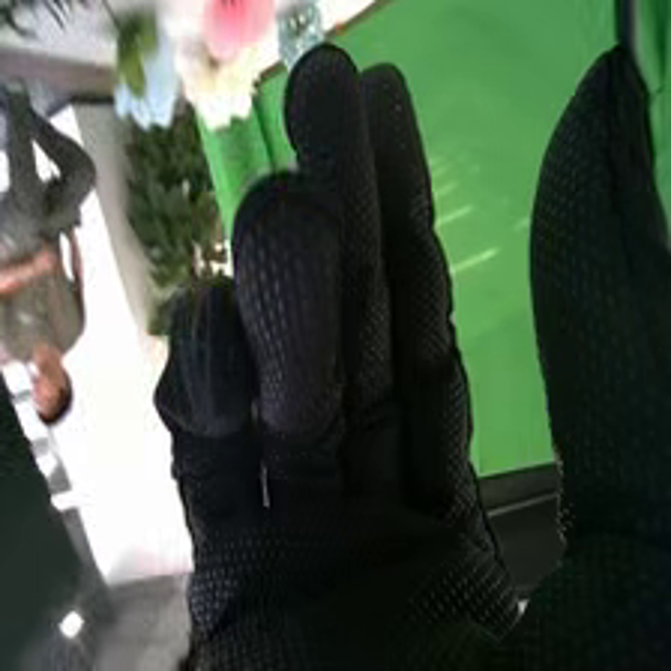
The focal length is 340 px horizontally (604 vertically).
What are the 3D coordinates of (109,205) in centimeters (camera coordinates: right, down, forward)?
(-175.3, -55.0, 256.3)

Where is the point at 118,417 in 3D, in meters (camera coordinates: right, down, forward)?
(-1.881, 0.408, 2.865)

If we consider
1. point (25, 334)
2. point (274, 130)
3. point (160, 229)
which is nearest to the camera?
point (274, 130)

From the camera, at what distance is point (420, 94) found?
3.816 feet

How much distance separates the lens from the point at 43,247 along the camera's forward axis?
194.5 centimetres

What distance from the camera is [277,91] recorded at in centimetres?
134.2

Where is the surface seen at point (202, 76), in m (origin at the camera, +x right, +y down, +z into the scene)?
(-0.118, -0.125, 0.291)

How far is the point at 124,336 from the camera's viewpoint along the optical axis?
272.9 cm

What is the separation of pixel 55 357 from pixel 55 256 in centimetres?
36.9

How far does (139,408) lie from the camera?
2.850m

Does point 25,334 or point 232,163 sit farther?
point 25,334

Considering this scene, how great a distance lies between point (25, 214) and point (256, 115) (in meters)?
1.416

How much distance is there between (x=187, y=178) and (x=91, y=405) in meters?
1.368

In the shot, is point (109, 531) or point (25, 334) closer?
point (25, 334)

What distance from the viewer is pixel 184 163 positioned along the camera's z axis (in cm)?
278.2

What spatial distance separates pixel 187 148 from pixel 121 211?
1.891ft

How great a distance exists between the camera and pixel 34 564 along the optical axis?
738 mm

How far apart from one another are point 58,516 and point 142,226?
2275 mm

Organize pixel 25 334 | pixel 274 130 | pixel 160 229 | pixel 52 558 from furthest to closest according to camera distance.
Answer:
pixel 160 229 → pixel 25 334 → pixel 274 130 → pixel 52 558

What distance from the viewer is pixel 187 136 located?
275.8cm

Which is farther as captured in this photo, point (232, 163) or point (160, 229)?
point (160, 229)

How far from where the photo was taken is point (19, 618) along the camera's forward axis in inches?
27.41

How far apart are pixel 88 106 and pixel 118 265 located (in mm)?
665
